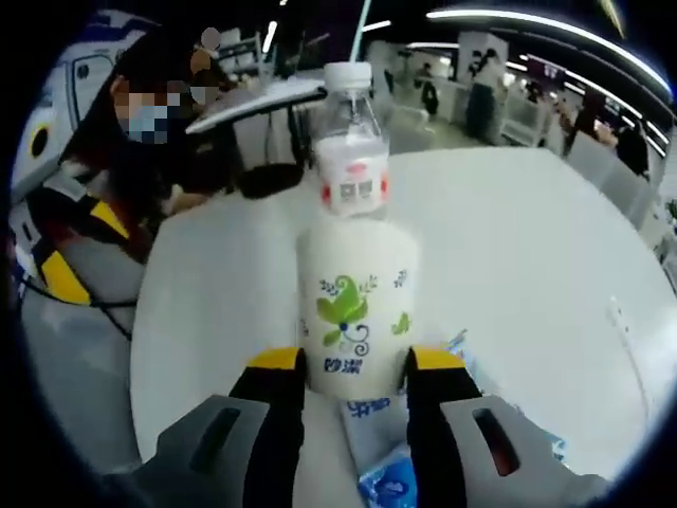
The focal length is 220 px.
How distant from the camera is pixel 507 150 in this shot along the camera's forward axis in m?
0.467

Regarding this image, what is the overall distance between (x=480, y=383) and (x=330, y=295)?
132 millimetres

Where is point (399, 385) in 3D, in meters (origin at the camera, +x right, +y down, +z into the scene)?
(0.023, 0.066, 0.091)

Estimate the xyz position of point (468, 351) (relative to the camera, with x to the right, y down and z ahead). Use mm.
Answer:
(87, 77, 137)

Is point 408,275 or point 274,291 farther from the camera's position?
point 274,291

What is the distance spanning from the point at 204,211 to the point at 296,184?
0.525 feet

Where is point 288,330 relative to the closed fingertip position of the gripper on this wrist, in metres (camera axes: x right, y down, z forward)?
(-0.064, 0.014, 0.047)

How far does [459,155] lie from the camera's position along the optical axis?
1.364ft

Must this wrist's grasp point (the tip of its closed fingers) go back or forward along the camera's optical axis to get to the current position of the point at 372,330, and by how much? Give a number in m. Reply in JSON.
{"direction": "back", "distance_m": 0.038}

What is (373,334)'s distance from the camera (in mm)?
89

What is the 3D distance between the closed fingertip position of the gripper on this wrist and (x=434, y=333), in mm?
71

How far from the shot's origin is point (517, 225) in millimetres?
255

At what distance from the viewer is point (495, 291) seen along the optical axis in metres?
0.189

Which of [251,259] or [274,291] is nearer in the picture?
[274,291]

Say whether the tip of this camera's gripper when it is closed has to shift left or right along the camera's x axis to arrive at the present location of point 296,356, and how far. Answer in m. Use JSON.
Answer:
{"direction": "left", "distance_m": 0.036}

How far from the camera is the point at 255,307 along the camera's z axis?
190 mm

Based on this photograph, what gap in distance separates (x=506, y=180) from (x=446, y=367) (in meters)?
0.414

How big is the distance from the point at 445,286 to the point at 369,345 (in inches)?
5.45

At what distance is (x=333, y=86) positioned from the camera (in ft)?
0.384

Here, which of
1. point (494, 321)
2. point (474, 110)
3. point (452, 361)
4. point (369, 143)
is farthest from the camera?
point (474, 110)

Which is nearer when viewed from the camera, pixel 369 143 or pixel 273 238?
pixel 369 143

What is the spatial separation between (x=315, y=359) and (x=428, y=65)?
173.58 inches

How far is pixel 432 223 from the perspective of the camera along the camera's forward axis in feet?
0.857

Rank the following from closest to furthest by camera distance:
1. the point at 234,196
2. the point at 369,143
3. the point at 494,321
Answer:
the point at 369,143
the point at 494,321
the point at 234,196

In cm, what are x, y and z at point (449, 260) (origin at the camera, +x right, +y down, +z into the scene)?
(10.3, 1.4, 22.0)

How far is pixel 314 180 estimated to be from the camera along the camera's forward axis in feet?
1.119

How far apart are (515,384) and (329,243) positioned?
0.189m
